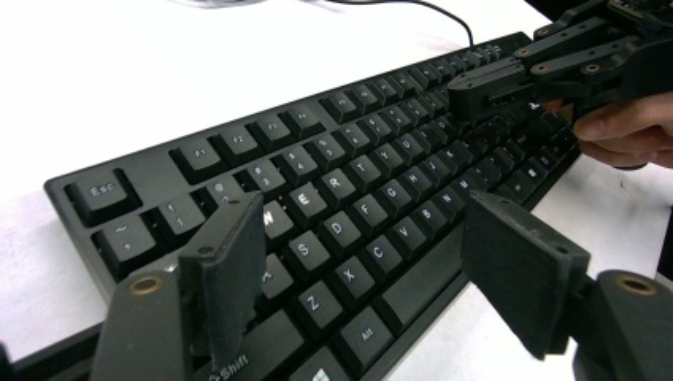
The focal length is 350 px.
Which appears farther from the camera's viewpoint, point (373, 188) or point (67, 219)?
point (373, 188)

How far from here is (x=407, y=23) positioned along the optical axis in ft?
1.078

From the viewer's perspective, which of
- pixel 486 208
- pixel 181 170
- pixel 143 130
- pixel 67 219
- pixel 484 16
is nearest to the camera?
pixel 486 208

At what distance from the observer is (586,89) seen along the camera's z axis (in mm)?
171

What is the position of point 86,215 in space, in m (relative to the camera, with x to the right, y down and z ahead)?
(-0.087, 0.008, 0.119)

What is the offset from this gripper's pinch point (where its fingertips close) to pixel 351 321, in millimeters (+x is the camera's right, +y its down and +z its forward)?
(-4, 42, 17)

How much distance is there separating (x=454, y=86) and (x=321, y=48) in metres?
0.110

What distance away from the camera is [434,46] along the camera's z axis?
320 millimetres

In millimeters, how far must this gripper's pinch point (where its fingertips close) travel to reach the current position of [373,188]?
62

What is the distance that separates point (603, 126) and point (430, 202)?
0.385 feet

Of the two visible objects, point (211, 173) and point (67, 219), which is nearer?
point (67, 219)

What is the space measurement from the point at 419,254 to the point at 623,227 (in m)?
0.203

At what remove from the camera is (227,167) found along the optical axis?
151 mm

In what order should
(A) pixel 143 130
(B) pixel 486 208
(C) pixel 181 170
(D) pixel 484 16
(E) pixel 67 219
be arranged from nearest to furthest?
(B) pixel 486 208, (E) pixel 67 219, (C) pixel 181 170, (A) pixel 143 130, (D) pixel 484 16

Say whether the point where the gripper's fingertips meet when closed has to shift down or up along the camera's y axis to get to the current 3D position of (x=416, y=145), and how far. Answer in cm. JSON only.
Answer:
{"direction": "up", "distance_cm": 3.4}

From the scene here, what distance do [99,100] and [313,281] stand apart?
0.453 ft

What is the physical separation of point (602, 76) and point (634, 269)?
0.152m

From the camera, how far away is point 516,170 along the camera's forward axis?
0.224 m

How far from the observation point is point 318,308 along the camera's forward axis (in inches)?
5.05

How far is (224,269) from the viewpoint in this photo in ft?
0.228

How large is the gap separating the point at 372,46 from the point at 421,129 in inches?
4.51

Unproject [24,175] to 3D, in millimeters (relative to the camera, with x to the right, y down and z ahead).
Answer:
(-125, -6, 137)

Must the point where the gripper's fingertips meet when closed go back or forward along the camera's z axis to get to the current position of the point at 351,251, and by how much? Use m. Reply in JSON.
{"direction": "forward", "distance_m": 0.037}

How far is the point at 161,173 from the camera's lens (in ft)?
0.453

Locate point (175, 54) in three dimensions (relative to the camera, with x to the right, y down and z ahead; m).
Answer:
(-0.096, -0.081, 0.204)

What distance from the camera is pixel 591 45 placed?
20.0 cm

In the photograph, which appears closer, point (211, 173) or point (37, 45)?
point (211, 173)
